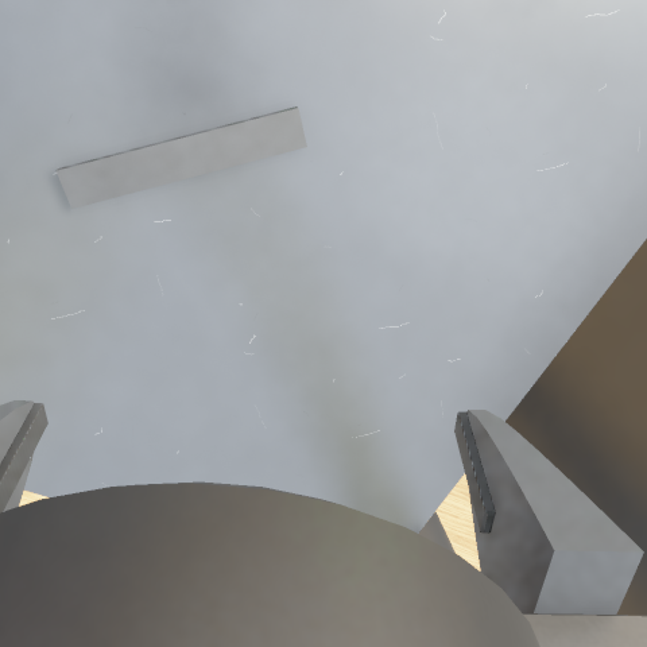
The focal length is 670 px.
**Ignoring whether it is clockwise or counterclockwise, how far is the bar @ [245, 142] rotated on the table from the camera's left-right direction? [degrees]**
12 degrees.

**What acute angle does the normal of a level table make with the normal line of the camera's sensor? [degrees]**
29 degrees.

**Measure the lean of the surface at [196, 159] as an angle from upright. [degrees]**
90 degrees.

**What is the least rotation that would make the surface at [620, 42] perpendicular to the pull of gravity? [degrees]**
0 degrees.

